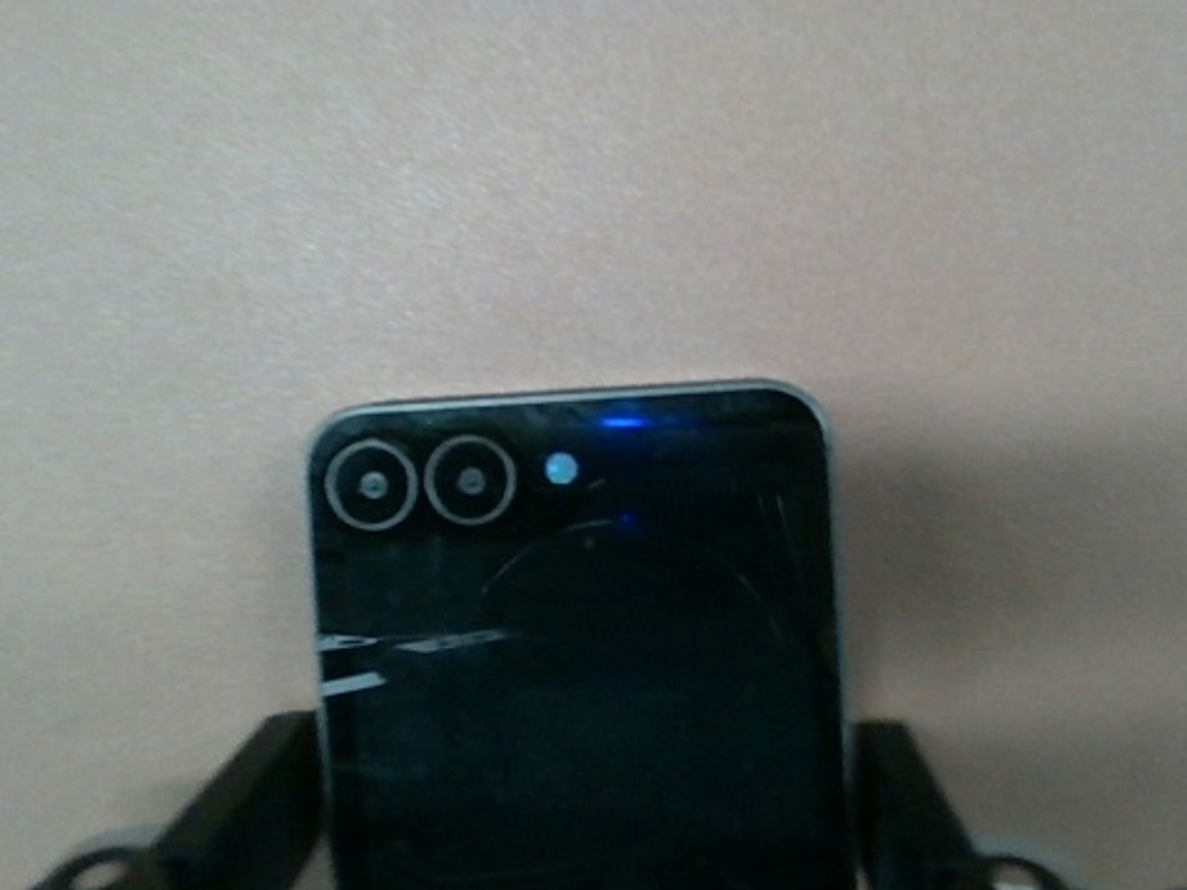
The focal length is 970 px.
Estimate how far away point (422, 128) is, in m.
0.14
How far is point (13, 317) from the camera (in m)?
0.14
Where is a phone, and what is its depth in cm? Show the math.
Location: (584, 729)
Opposite edges: (323, 703), (838, 673)
Size in pixels = sqrt((838 - 323)**2 + (703 - 673)**2) = 516 px
True size ~ 6.9 cm
Distance = focal length * true size / size in pixels = 970 * 6.9 / 516 = 13.0 cm
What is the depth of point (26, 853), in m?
0.15
